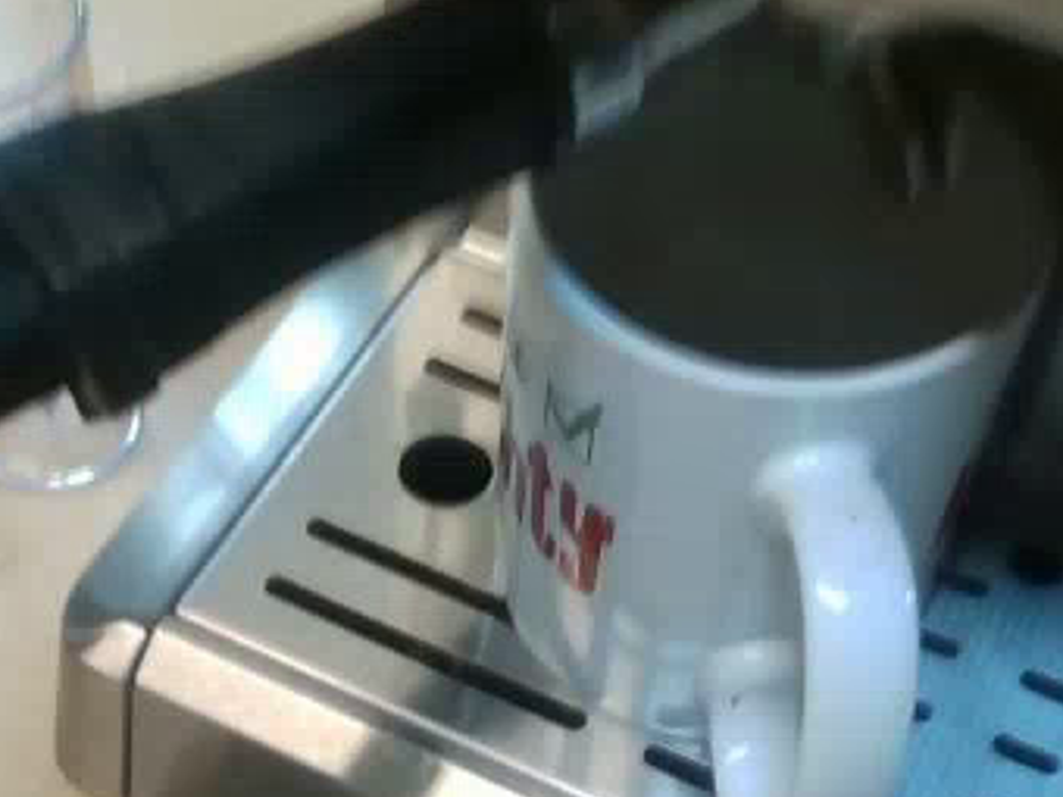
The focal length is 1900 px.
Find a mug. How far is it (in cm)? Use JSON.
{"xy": [764, 342], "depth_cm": 26.9}
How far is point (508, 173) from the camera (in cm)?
23.8
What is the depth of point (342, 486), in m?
0.371
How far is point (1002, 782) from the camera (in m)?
0.340
